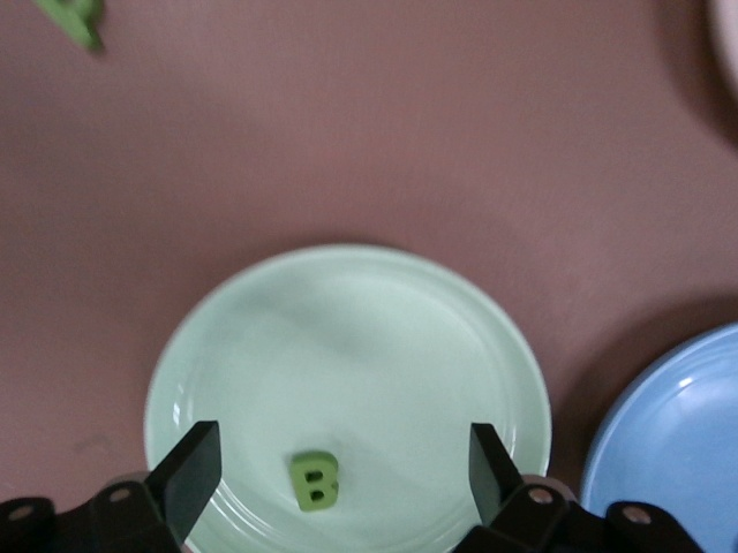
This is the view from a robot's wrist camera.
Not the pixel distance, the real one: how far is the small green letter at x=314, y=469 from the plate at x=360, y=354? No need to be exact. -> approx 7 centimetres
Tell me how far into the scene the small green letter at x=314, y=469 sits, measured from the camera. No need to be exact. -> The small green letter at x=314, y=469 sits about 24 centimetres away.
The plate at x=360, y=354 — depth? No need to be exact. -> 23 centimetres.
